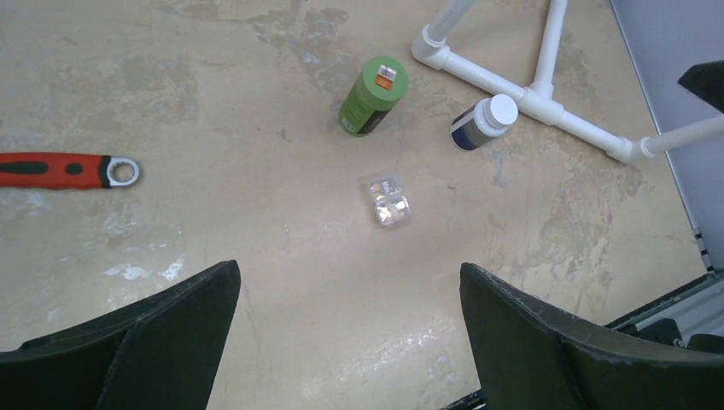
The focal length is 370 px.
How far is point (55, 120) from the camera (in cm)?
37.2
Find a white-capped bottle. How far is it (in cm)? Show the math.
Pixel: (481, 124)
Opposite edges: (455, 143), (514, 101)
Size in the image = √((514 − 455)² + (143 − 101)²) = 72 px
True size ≈ 9.0 cm
Distance from the camera = focal length × true size / size in the image = 370 × 9.0 / 72 = 46.2 cm
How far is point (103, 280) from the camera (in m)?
0.362
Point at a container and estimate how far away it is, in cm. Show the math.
Pixel: (378, 90)
Opposite edges: (355, 81), (388, 111)
Size in the image = √((388 − 355)² + (111 − 81)²) = 45 px
True size ≈ 4.6 cm
Distance from the camera = focal length × true size / size in the image = 370 × 4.6 / 45 = 37.8 cm
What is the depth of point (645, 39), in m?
0.675
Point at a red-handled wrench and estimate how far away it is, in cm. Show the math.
Pixel: (31, 170)
Opposite edges: (69, 188), (70, 153)
Size in the image = √((70 − 69)² + (188 − 153)²) = 35 px
True size ≈ 3.4 cm
Distance from the camera = focal length × true size / size in the image = 370 × 3.4 / 35 = 35.9 cm
